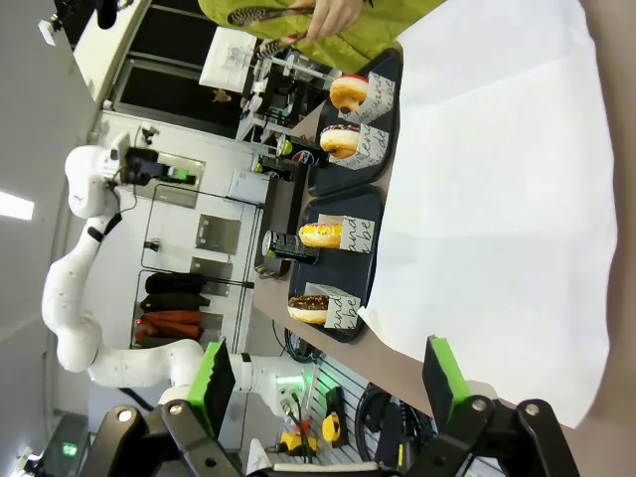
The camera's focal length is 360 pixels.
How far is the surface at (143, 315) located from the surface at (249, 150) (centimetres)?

226.4

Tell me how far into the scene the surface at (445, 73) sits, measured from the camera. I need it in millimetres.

406

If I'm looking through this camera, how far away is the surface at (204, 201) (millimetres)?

3992

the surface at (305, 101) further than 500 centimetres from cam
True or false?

False.

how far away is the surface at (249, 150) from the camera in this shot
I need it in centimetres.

411.3

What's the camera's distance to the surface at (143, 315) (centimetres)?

374.1

